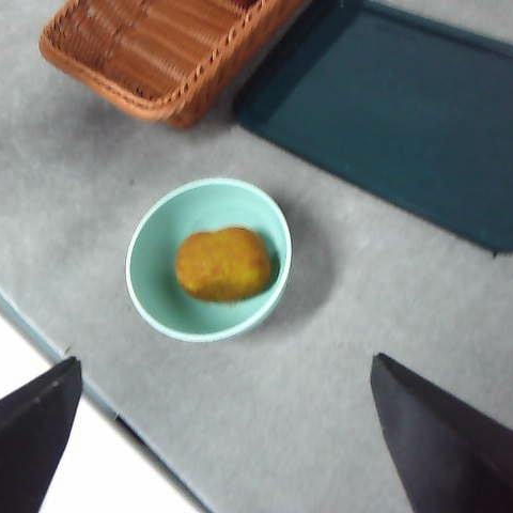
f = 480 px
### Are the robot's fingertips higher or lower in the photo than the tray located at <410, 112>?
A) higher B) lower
B) lower

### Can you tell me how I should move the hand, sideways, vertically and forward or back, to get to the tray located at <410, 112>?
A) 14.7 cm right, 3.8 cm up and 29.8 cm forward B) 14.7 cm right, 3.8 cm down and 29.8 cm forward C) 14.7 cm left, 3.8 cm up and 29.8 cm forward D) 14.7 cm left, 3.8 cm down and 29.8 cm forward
A) 14.7 cm right, 3.8 cm up and 29.8 cm forward

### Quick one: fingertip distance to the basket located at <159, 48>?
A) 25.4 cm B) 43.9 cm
B) 43.9 cm

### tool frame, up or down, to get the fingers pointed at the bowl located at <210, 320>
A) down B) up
A) down

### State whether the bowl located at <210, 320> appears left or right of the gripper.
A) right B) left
B) left

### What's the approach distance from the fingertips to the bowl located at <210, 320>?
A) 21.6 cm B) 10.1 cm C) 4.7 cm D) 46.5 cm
A) 21.6 cm

